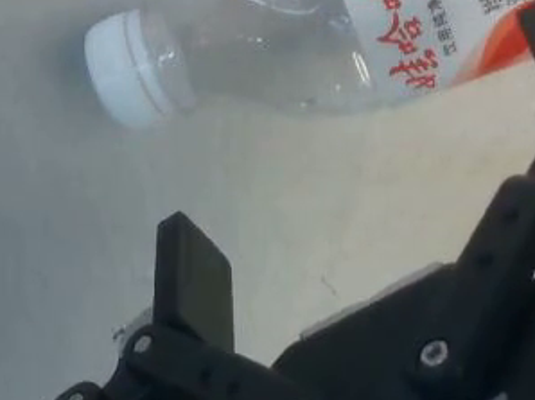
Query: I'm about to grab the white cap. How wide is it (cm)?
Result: 1.8 cm
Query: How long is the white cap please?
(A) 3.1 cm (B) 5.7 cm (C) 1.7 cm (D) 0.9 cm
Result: A
